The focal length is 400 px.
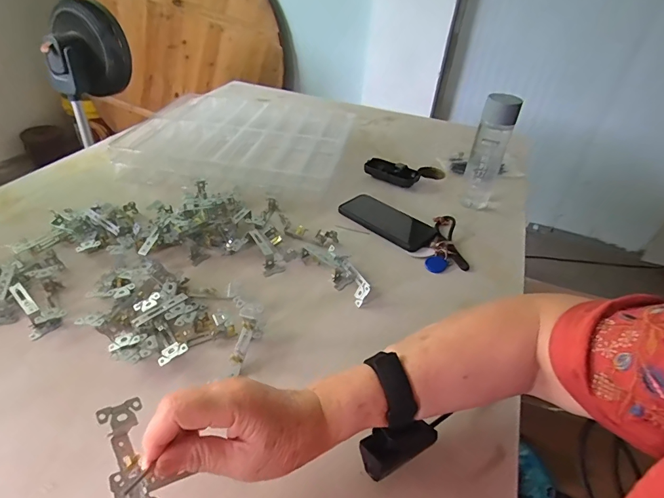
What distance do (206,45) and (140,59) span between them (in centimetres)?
39.8

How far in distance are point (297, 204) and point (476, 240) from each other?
318 mm

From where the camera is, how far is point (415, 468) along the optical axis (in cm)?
39.6

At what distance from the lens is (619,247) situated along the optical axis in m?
2.355

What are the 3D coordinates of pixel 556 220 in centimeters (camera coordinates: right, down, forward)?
(121.9, -15.4, 226.1)

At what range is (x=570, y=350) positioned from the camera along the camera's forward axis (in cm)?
31.4

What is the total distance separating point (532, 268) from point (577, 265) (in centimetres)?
23.6

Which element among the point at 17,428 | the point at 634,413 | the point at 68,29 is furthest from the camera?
the point at 68,29

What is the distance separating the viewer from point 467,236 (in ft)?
2.356

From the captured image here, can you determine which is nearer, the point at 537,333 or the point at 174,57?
the point at 537,333

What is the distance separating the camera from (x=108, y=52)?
1.461 metres

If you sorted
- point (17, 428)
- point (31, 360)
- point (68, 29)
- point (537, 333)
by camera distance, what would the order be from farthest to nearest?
1. point (68, 29)
2. point (31, 360)
3. point (17, 428)
4. point (537, 333)

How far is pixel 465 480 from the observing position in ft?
1.277

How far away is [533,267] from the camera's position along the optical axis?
83.75 inches

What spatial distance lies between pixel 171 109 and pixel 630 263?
2.383m

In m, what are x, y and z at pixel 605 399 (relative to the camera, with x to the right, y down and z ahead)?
(0.198, 0.109, 0.303)

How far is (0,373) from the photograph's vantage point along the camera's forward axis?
0.431 m

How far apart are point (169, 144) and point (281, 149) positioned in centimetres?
23.7

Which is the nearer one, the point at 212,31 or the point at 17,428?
the point at 17,428

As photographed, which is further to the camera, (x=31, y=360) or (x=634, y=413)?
(x=31, y=360)

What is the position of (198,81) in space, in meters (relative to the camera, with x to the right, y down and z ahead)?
(-0.726, -0.905, 2.157)

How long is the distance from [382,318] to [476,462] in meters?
0.203

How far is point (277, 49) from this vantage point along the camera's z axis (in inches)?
76.78
